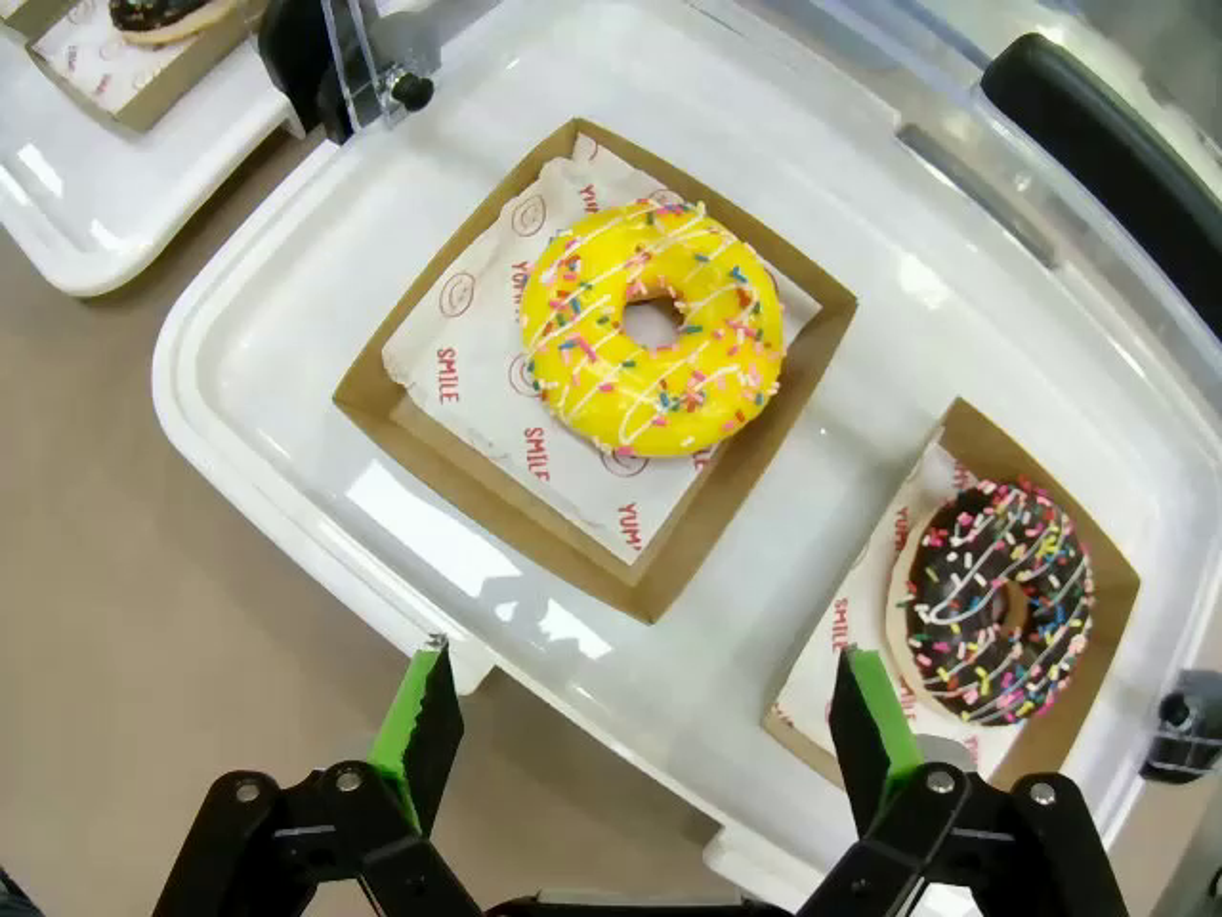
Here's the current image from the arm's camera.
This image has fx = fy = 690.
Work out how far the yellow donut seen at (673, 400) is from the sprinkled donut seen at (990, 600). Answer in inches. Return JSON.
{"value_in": 5.3}
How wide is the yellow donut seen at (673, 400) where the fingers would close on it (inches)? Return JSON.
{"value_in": 3.6}
